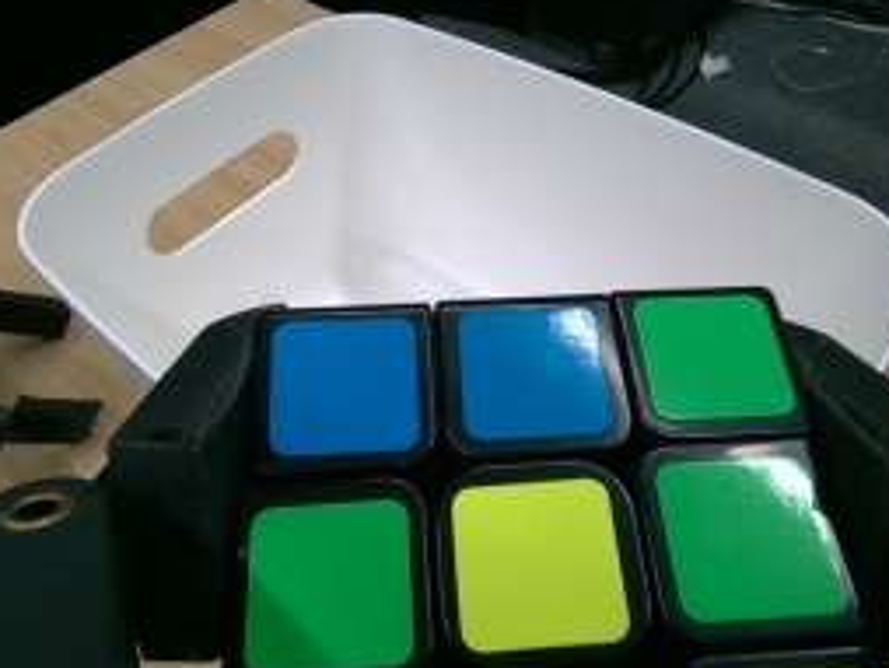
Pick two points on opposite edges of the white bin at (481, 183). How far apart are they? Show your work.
Physical span ≈ 26.7 cm
Edge pixels: (28, 206), (830, 187)
Span in pixels = √((830 − 28)² + (206 − 187)²) = 802 px
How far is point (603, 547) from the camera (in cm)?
7.4
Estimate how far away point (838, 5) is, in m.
1.77
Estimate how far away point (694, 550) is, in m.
0.07
